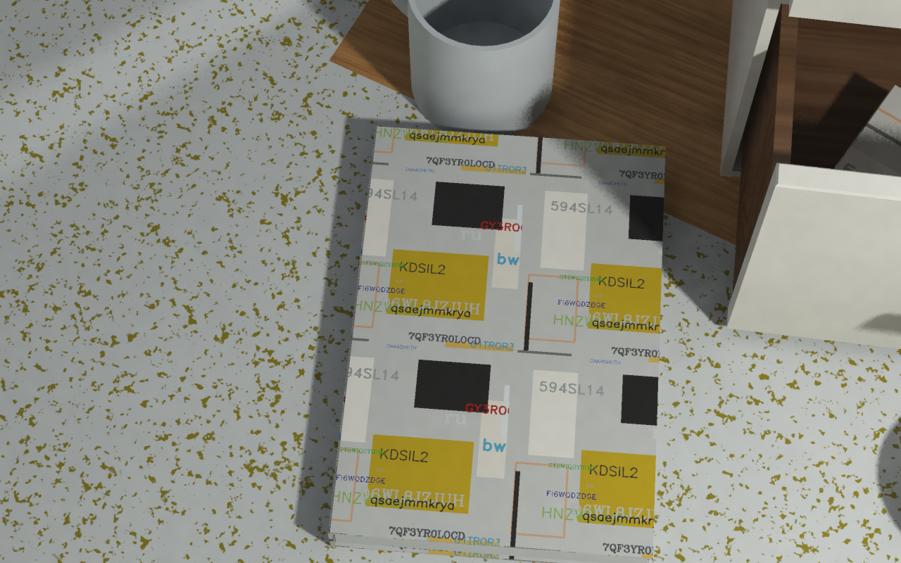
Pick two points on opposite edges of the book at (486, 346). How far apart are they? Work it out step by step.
Physical span ≈ 15.4 cm
Edges: (350, 337), (658, 358)
Apparent span = √((658 − 350)² + (358 − 337)²) = 309 px
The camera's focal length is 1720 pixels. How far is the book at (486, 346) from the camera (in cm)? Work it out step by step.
Distance from the camera = focal length × physical span / apparent span = 1720 × 15.4 / 309 = 85.7 cm
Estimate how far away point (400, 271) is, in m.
0.873
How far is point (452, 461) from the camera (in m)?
0.829
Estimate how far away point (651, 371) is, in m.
0.849
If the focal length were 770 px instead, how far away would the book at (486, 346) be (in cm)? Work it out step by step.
Distance from the camera = focal length × physical span / apparent span = 770 × 15.4 / 309 = 38.4 cm
